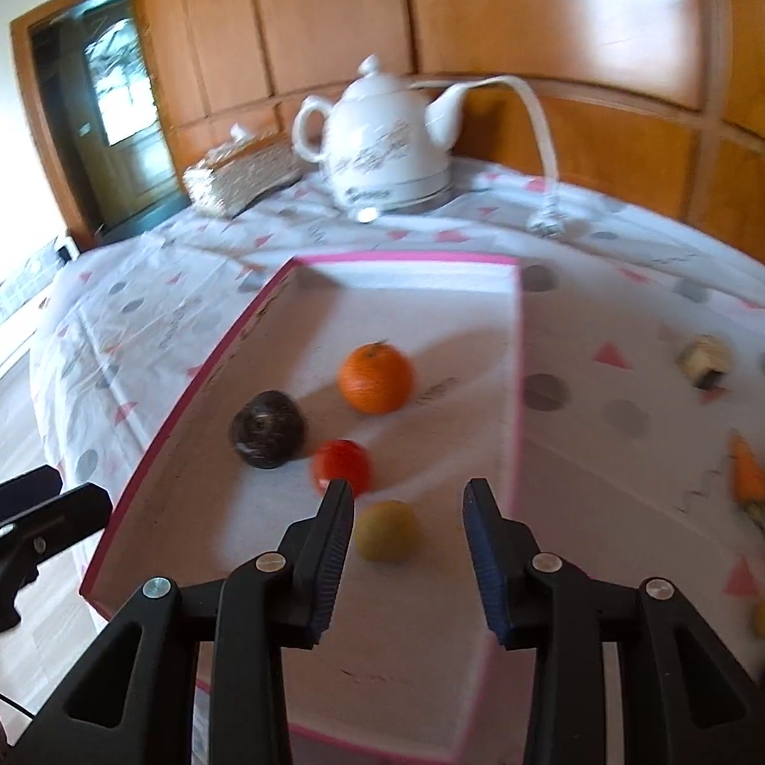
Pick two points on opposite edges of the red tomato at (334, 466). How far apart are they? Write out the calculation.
Actual span ≈ 2.9 cm
Edge pixels: (311, 463), (372, 471)
Apparent span = √((372 - 311)² + (471 - 463)²) = 62 px
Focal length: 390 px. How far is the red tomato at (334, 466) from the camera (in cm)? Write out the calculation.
Distance from the camera = focal length · actual span / apparent span = 390 · 2.9 / 62 = 18.2 cm
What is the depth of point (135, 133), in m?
2.540
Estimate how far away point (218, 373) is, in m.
0.236
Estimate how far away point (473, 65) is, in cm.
35.8
